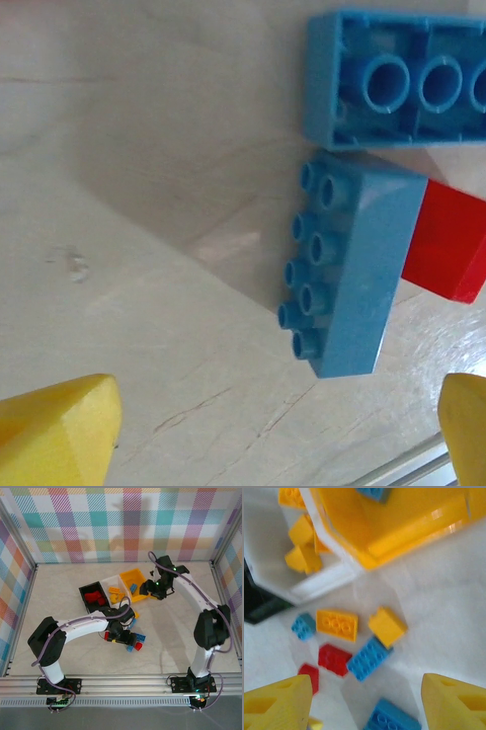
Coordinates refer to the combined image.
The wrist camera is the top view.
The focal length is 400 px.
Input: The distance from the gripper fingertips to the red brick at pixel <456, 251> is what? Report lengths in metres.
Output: About 0.068 m straight-line.
